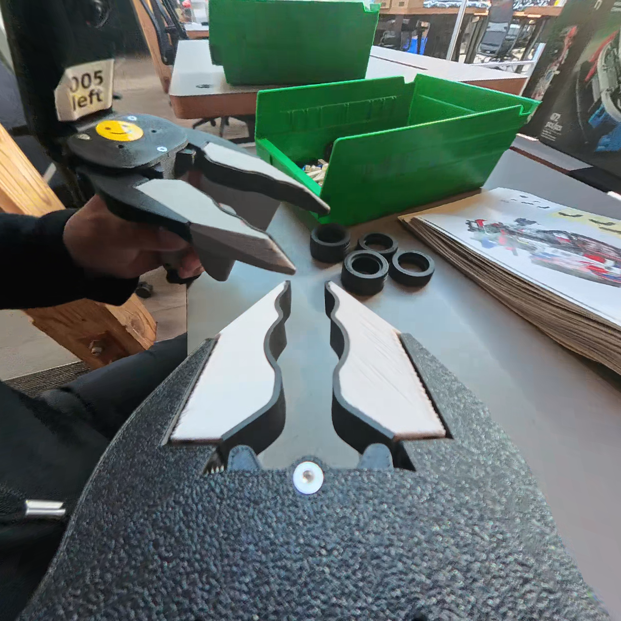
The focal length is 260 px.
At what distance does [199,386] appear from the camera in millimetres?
75

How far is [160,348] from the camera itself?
1.223 feet

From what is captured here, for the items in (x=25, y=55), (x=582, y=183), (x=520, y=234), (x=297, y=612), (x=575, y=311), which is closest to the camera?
(x=297, y=612)

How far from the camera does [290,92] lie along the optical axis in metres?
0.360

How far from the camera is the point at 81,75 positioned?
14.2cm

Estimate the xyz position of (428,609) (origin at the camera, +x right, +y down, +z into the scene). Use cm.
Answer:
(1.7, 4.3, 3.7)

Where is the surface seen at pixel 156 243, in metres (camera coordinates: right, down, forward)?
(-0.116, -0.050, 0.195)

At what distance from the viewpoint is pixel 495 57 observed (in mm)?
3746

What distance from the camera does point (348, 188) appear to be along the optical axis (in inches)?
10.83

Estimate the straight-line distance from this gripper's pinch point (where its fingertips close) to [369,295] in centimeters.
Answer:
11.1

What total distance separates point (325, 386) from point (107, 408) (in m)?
0.278

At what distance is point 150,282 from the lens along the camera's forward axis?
1.241 m

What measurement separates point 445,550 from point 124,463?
65mm

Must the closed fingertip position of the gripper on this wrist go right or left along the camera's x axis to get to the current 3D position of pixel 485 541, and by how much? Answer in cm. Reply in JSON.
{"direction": "right", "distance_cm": 3.0}

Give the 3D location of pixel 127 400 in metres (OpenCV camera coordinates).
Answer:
(-0.221, 0.109, 0.315)

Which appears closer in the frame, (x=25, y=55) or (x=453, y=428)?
(x=453, y=428)

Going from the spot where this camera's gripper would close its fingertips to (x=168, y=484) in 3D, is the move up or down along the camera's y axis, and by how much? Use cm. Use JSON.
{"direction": "down", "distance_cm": 5.0}

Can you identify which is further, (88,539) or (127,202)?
(127,202)

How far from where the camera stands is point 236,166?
18.8cm

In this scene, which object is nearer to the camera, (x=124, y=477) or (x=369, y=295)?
(x=124, y=477)

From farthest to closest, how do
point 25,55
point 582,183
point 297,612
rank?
point 582,183
point 25,55
point 297,612

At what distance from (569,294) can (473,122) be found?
0.686 feet

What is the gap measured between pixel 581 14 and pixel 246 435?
2.456ft

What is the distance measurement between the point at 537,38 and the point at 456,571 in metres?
5.336

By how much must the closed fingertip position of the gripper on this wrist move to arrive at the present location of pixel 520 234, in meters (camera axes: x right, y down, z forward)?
(0.214, -0.063, 0.112)

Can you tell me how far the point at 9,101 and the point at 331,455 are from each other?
1311mm

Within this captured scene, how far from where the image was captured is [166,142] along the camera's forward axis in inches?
6.89
